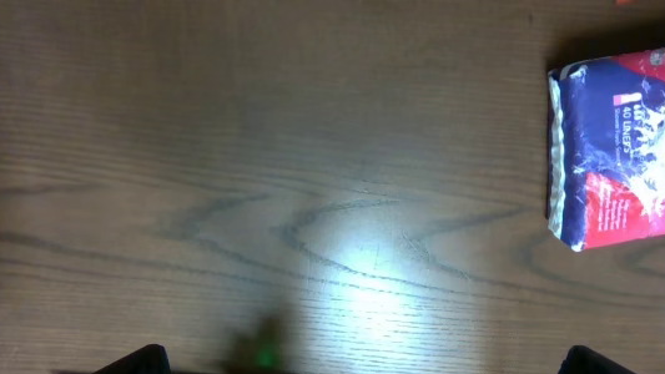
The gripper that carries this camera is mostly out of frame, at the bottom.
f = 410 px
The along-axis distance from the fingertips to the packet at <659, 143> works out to 8.5 in.
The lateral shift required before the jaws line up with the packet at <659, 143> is 8.5 in to the right.
